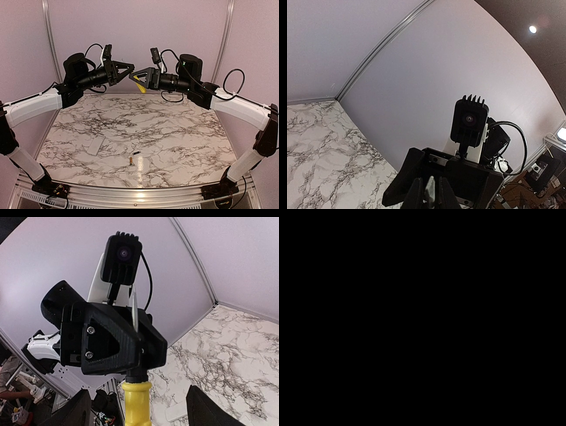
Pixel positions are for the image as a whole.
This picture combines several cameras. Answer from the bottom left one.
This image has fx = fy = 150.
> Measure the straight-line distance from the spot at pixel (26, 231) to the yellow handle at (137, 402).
It comes to 78.5 centimeters.
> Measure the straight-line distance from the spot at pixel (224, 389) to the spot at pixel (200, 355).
It comes to 19.5 centimeters.
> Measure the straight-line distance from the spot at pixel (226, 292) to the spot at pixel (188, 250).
It comes to 29.9 centimeters.
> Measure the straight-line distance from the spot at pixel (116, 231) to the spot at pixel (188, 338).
It comes to 60.5 centimeters.
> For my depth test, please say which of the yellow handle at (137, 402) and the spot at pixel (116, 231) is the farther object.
the spot at pixel (116, 231)
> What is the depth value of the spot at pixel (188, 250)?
69.7 centimeters, roughly.
